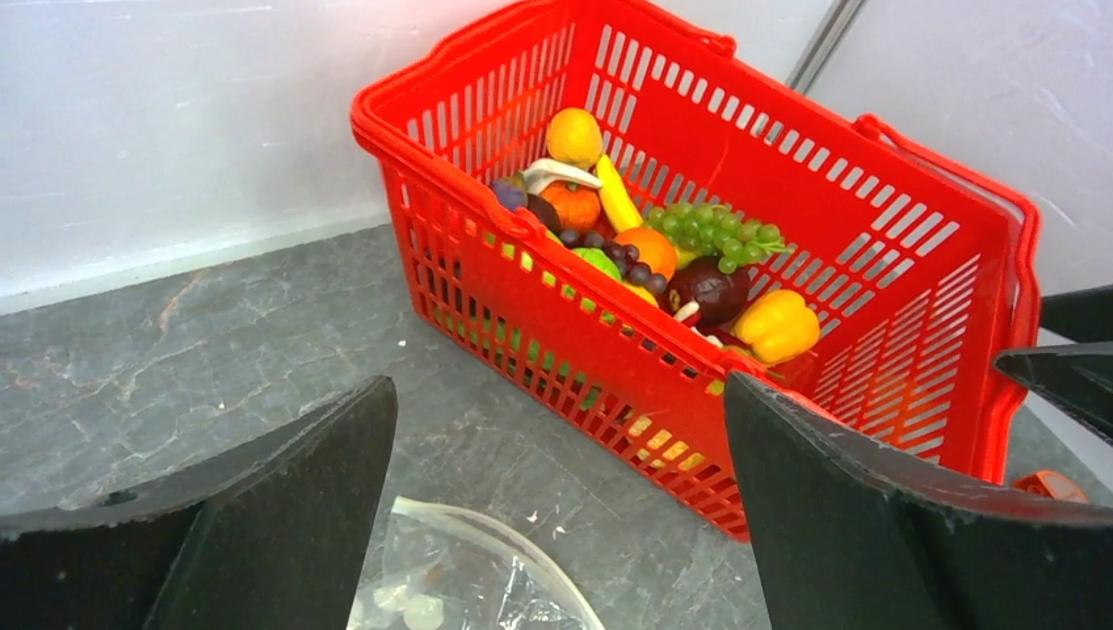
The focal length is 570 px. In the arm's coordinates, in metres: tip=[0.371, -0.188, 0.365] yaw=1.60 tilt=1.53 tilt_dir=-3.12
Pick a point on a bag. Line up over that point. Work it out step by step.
Bag: at (460, 584)
Spot straight below the gripper: (470, 619)
Error right in the picture ≈ -0.010 m
Error up in the picture ≈ 0.023 m
Picture right, in the arm's axes = (cos(yaw), sin(yaw)) = (cos(1.60), sin(1.60)) = (-0.029, 1.000)
Picture up, in the arm's axes = (-sin(yaw), cos(yaw)) = (-1.000, -0.029)
Move = error right × picture right + error up × picture up = -0.010 × (-0.029, 1.000) + 0.023 × (-1.000, -0.029) = (-0.023, -0.011) m
Goal = tip + move = (0.371, -0.188) + (-0.023, -0.011) = (0.348, -0.199) m
Distance to move = √((-0.023)² + (-0.011)²) = 0.025 m
Already lined up (within 0.02 m)? 0.025 ≥ 0.02, so no
